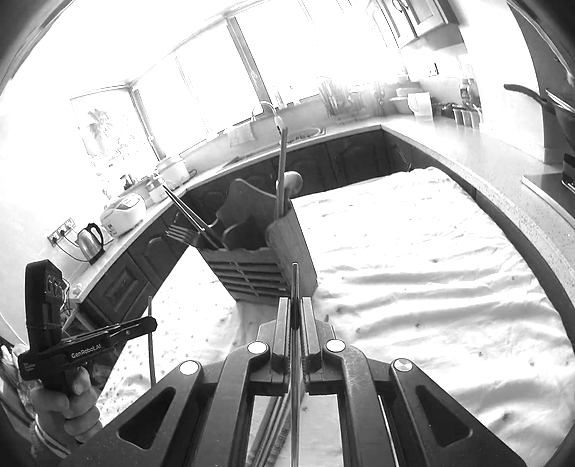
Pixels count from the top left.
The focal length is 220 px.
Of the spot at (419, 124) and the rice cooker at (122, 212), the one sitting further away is the rice cooker at (122, 212).
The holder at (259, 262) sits 10.9 inches from the camera.
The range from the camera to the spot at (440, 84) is 35.8 inches.
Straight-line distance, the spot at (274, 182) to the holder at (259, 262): 48.0 inches.
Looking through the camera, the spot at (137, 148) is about 68.0 inches away.
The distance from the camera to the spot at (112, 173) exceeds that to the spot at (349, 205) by 36.8 inches.
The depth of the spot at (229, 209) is 12.8 inches.
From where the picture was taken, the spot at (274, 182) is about 55.6 inches away.
